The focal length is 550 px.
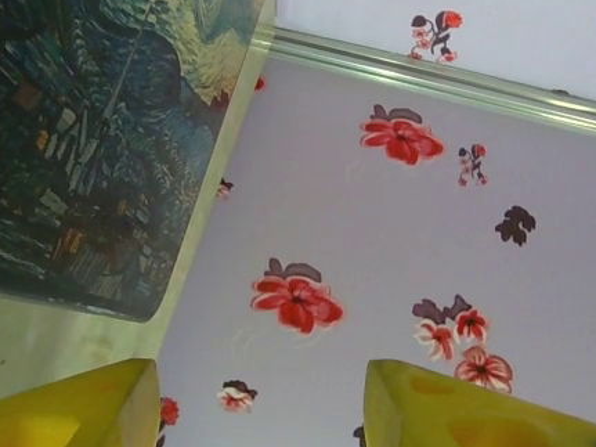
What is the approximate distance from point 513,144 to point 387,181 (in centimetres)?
19.3

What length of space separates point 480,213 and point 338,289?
0.22 metres

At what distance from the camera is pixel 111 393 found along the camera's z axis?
77 mm

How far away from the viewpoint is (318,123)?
789mm

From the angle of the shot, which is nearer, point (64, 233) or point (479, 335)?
point (64, 233)

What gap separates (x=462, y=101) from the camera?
80.8 cm

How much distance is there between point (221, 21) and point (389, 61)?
66.0cm

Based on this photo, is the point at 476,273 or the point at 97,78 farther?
the point at 476,273

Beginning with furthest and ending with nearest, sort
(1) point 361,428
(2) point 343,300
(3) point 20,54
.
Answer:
1. (2) point 343,300
2. (1) point 361,428
3. (3) point 20,54

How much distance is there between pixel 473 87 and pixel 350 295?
1.150ft

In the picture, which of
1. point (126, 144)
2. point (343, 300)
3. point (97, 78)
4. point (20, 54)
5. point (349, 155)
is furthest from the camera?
point (349, 155)

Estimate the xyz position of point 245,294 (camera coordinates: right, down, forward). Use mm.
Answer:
(-69, 90, 710)

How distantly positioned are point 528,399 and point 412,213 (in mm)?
264

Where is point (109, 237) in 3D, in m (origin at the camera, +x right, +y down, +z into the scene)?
(-0.048, 0.004, 0.136)

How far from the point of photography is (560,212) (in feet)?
2.52

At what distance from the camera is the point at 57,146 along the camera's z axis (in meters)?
0.10

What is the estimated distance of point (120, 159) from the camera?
129mm

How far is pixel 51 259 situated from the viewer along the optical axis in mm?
108

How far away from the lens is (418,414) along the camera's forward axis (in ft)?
0.24

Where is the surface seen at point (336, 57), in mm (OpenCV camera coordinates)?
(57, -247, 799)

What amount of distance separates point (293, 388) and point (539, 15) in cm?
54.2

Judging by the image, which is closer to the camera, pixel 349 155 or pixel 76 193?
pixel 76 193

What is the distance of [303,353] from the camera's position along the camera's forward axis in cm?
69.2
